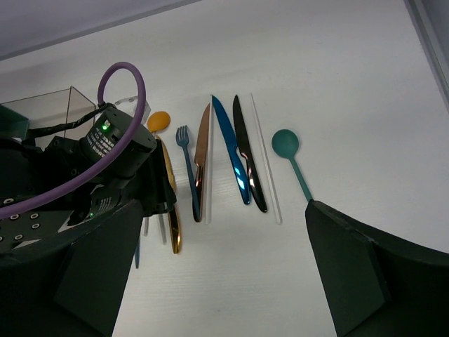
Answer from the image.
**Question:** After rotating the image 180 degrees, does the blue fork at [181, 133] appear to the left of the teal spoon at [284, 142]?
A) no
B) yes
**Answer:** A)

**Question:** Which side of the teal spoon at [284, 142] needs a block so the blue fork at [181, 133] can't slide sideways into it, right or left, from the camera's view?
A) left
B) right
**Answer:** A)

